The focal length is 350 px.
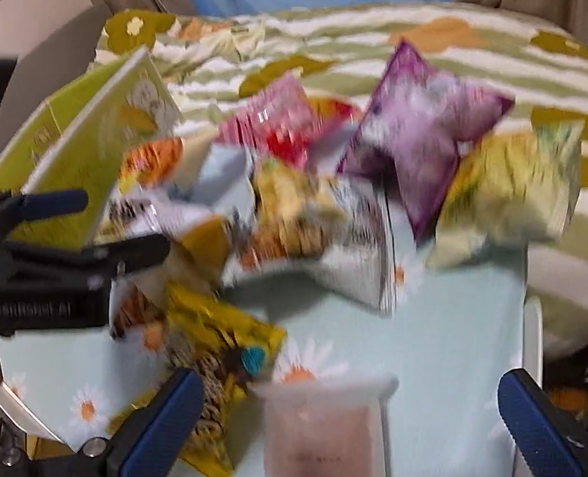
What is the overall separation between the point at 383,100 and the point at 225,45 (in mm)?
996

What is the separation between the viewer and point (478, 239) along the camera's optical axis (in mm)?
208

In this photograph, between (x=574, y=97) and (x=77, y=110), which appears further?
(x=574, y=97)

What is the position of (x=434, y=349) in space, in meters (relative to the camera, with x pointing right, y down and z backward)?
(0.087, 0.070, -0.197)

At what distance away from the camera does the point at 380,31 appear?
86.2cm

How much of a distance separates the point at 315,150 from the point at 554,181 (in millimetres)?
233

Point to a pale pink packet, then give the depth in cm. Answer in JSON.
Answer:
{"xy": [326, 460], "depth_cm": 15.6}

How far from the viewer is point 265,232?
214 millimetres

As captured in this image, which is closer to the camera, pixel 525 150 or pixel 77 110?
pixel 525 150

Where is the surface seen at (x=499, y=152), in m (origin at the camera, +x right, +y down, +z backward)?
(0.121, -0.056, -0.179)

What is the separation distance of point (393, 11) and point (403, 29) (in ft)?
0.383

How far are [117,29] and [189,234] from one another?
4.369ft

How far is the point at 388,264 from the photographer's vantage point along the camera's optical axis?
24.3 centimetres

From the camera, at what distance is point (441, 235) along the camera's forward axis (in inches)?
8.81

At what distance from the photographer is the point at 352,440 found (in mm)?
163

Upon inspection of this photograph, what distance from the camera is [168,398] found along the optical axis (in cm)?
8.9

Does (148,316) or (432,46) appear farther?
(432,46)

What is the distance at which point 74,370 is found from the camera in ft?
0.887
